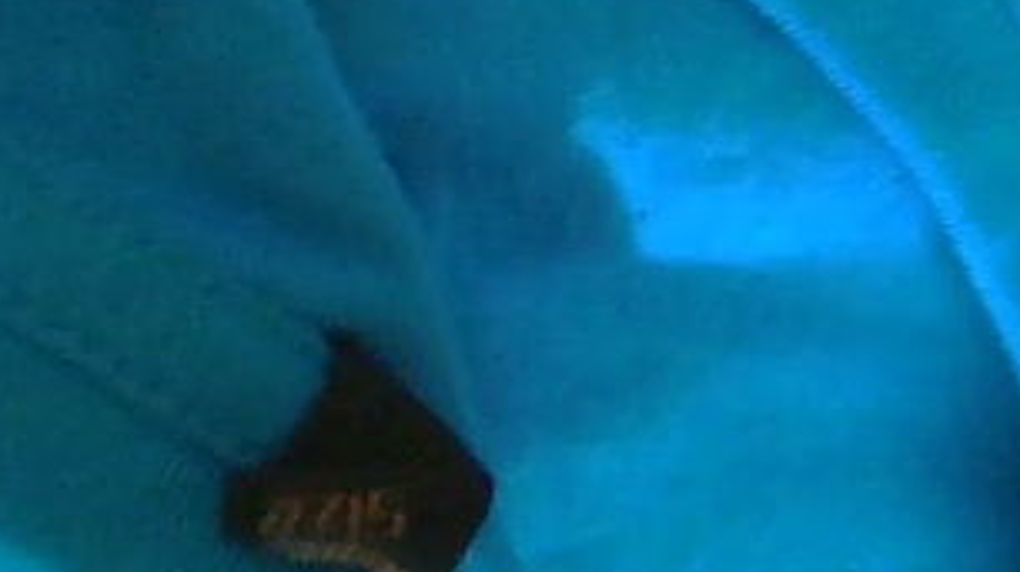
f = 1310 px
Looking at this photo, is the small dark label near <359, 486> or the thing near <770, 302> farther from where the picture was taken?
the thing near <770, 302>
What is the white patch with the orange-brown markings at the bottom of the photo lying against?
The patch is dark, not white; it's against blue fabric.
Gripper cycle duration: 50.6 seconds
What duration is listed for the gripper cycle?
50.6 seconds
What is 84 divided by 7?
12
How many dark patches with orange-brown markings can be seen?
There is one such patch.
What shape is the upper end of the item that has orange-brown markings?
Its upper end narrows to a point.
